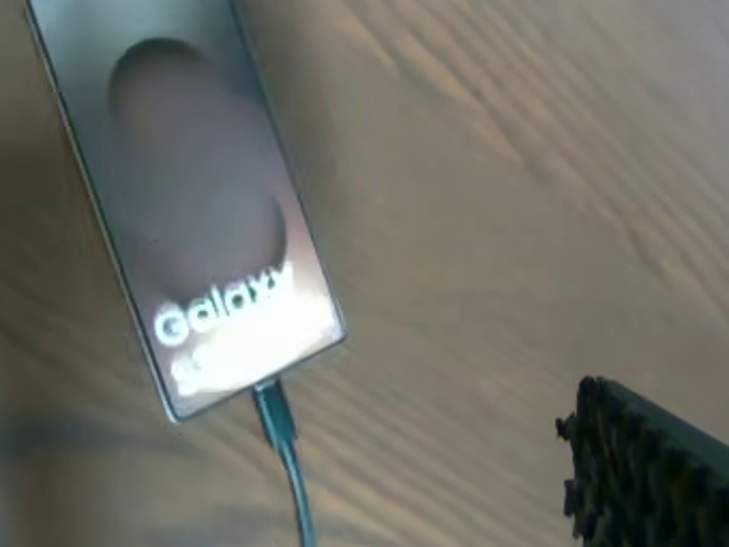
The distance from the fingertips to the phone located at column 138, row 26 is 19.0 centimetres.
